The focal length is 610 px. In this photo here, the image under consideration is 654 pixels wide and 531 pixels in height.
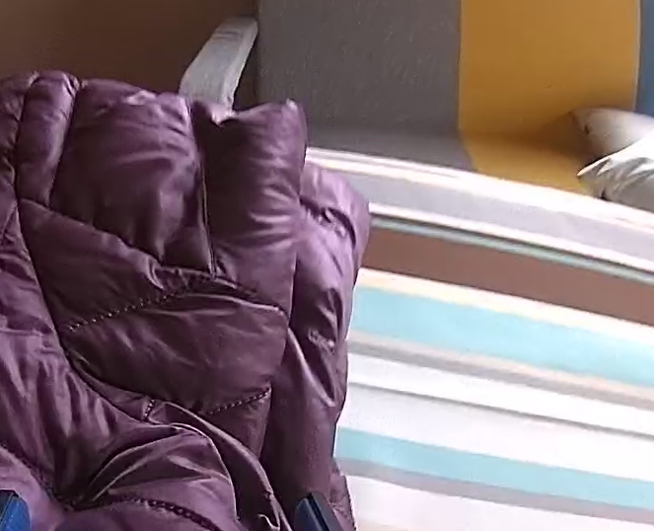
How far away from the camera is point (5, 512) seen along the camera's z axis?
88 millimetres

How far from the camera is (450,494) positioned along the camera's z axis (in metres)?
0.230

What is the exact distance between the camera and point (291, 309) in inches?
7.11

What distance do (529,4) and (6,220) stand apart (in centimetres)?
106.2

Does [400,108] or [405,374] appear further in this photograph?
[400,108]

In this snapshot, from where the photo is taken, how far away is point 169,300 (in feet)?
0.533

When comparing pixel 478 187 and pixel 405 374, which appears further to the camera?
pixel 478 187

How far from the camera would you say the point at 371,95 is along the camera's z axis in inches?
42.28

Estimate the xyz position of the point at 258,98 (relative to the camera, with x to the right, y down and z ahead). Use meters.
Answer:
(-0.113, -0.307, 1.086)

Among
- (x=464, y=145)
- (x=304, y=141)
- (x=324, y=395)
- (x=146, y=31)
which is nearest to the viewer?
(x=324, y=395)

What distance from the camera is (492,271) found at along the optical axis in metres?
0.369

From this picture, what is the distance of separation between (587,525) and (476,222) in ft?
0.766

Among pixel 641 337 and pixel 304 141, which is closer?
pixel 304 141

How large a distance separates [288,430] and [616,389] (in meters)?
0.218

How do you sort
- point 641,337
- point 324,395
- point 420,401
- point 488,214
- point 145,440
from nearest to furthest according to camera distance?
point 145,440
point 324,395
point 420,401
point 641,337
point 488,214

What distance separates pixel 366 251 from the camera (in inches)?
14.60

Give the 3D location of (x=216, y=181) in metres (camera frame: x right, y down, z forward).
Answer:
(-0.034, -0.027, 0.190)

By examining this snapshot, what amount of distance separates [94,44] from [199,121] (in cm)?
134.1

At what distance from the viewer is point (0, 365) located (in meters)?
0.137

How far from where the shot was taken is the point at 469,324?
12.74 inches

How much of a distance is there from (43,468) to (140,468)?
0.025 m

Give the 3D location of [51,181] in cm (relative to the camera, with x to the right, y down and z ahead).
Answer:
(-9.1, -3.1, 19.0)
